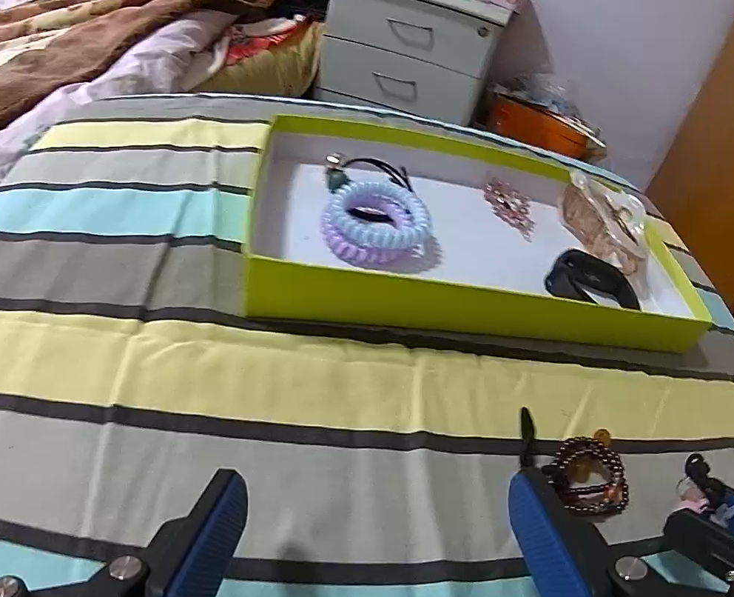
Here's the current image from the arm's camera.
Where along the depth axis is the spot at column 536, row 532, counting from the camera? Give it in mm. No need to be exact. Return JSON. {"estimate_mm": 88}
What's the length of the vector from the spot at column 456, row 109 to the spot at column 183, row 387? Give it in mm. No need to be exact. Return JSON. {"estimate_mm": 980}
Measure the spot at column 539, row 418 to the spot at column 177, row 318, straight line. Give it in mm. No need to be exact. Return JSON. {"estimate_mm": 166}
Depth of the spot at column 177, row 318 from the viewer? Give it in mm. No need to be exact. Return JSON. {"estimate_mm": 186}
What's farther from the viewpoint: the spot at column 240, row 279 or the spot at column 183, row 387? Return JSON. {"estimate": "spot at column 240, row 279"}
